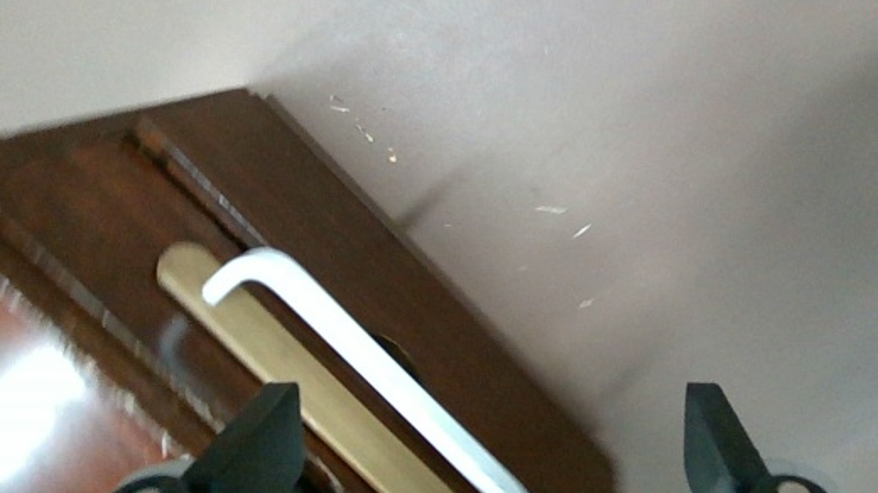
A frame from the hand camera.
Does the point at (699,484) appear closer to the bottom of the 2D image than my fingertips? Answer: yes
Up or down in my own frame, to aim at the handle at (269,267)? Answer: up
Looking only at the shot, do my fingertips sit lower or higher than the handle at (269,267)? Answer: lower
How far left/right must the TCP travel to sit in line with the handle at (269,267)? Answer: 0.092 meters left
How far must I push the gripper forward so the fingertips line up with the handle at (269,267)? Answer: ~0.087 meters
